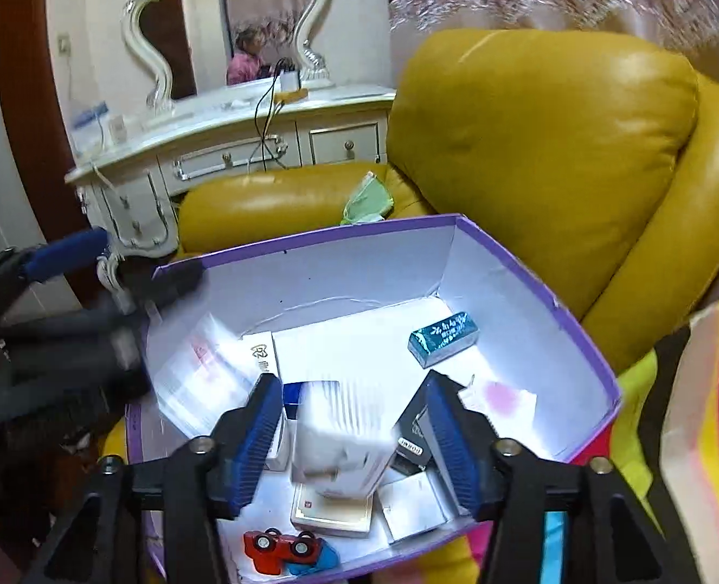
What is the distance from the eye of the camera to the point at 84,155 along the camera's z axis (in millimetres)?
720

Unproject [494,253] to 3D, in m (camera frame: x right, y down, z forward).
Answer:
(0.122, -0.034, 0.283)

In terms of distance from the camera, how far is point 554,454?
0.737 ft

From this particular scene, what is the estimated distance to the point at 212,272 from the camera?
249 millimetres

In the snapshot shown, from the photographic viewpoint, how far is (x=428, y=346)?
0.302 meters

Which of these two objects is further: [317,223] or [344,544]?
[317,223]

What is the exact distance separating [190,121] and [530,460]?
3.753 ft

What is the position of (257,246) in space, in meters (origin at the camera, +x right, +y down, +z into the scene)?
(-0.080, -0.035, 0.254)

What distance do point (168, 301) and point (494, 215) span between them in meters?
0.363

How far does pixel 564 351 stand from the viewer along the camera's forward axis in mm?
222

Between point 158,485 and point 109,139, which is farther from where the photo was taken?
point 109,139

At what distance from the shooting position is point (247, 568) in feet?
0.549

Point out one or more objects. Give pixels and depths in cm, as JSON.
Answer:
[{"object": "armrest", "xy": [272, 203], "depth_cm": 71.7}, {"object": "yellow leather armchair", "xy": [538, 135], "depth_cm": 29.3}, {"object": "open purple-edged box", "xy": [517, 270], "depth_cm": 26.3}, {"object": "green face mask", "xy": [367, 200], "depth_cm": 69.8}]

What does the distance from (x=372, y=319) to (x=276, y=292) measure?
10.9 centimetres

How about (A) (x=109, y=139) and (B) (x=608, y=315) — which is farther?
(A) (x=109, y=139)

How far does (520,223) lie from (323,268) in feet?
0.716

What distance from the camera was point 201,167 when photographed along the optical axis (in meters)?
0.835

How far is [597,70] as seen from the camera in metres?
0.218
